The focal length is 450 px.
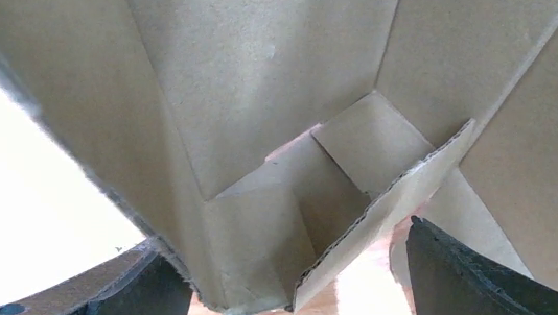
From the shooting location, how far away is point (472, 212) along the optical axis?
6.71 inches

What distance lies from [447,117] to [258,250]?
3.49 inches

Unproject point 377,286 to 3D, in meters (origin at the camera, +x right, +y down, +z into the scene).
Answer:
(0.042, 0.055, 0.189)

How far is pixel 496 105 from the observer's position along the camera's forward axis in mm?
141

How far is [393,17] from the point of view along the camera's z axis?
0.530 feet

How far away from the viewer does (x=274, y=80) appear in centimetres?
14.9

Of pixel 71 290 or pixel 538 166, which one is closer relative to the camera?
pixel 71 290

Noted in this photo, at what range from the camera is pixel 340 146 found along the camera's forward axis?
0.191m

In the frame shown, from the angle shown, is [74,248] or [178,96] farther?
[74,248]

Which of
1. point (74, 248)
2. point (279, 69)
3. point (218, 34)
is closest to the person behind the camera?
point (218, 34)

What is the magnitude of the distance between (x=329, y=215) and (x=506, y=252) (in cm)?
6.9

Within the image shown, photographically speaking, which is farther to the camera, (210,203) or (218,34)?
(210,203)

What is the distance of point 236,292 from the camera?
17.2 cm

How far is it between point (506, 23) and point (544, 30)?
11 millimetres

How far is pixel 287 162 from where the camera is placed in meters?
0.190

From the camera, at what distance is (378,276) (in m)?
0.190

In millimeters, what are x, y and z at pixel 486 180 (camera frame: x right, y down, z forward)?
(77, 9, 162)

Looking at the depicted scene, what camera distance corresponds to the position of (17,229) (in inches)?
6.81

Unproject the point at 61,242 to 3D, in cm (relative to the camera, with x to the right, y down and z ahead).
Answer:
(-8.2, 3.2, 17.5)

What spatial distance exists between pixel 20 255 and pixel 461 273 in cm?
15.6

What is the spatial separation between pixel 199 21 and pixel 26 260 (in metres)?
0.120

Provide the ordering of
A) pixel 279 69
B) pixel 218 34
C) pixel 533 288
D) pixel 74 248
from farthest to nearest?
pixel 74 248, pixel 279 69, pixel 218 34, pixel 533 288

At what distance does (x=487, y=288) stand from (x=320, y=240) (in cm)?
10.1
